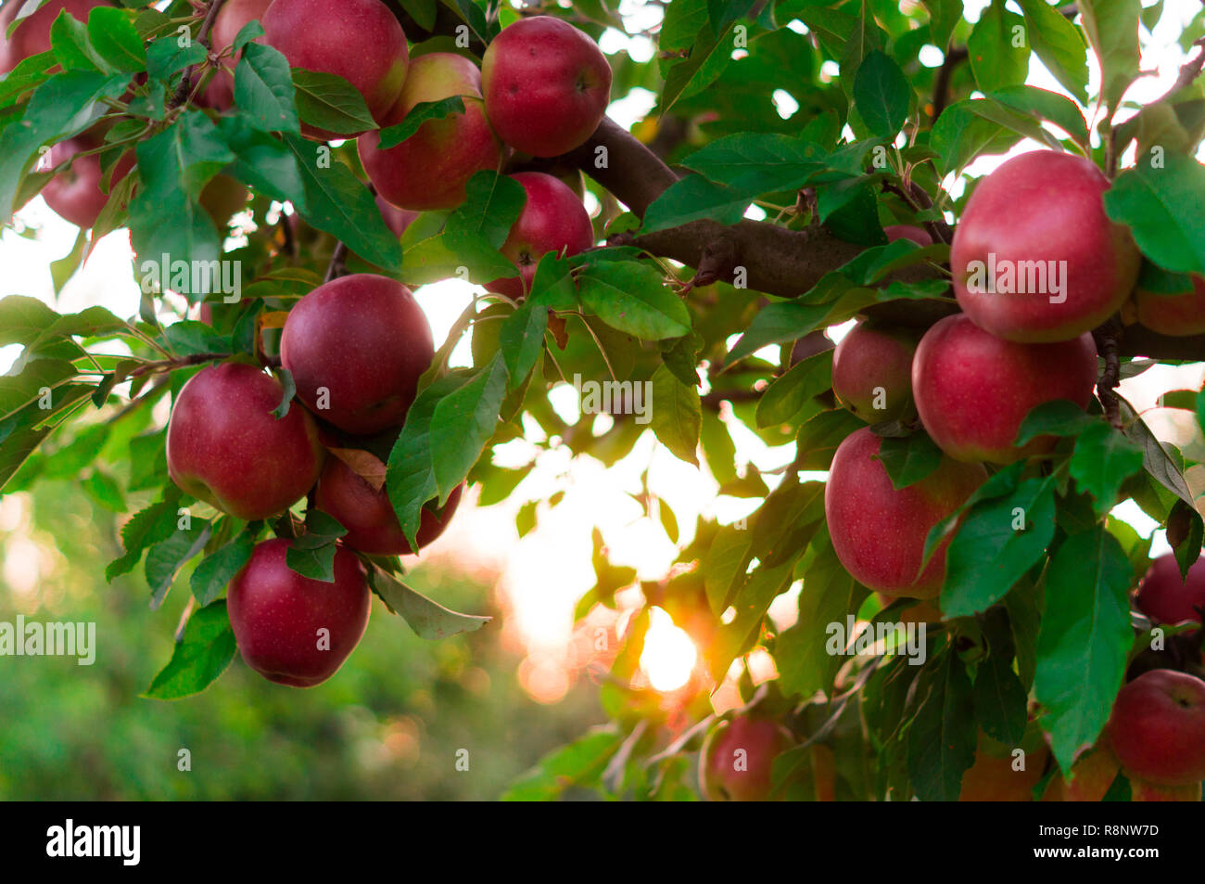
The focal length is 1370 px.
- Edge to edge, how wide is the ripe red apple at pixel (1041, 240)? Use a full sentence.
- From the image, the width of the ripe red apple at pixel (1041, 240) is estimated at 73 millimetres.
- Where along the depth axis is the ripe red apple at pixel (1041, 240), counting from the camera? Use a full sentence.
- In this image, the depth of the ripe red apple at pixel (1041, 240) is roughly 527 millimetres.
- Judging by the image, how wide do you think the green leaf at pixel (1083, 638) is? Use a full sentence.
- The width of the green leaf at pixel (1083, 638) is 35 millimetres.
- How long is the green leaf at pixel (1083, 638) in actual size? Use a full sentence.
- At full length, the green leaf at pixel (1083, 638) measures close to 91 millimetres.
- What's the z-distance of the green leaf at pixel (1083, 638) from the camera? Use a full sentence.
- The green leaf at pixel (1083, 638) lies at roughly 513 millimetres from the camera.
